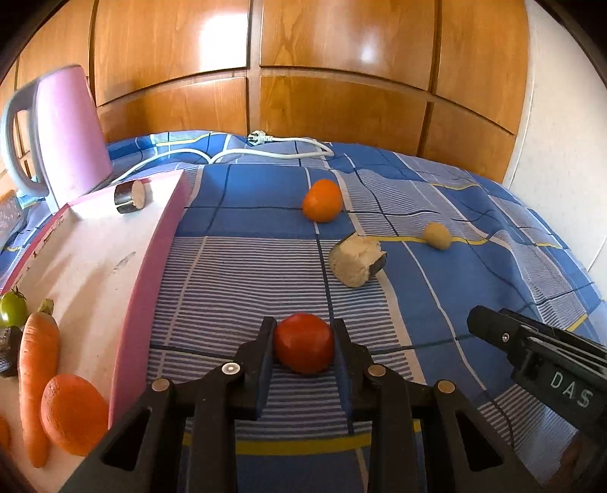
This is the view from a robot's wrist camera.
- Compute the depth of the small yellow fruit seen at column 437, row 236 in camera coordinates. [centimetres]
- 18.5 centimetres
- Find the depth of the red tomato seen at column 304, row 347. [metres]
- 0.097 metres
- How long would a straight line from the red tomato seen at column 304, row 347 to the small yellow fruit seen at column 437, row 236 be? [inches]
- 6.4 inches
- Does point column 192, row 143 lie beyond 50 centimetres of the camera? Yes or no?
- no
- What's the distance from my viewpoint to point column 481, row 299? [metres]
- 0.144 metres
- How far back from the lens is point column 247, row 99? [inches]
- 14.1 inches
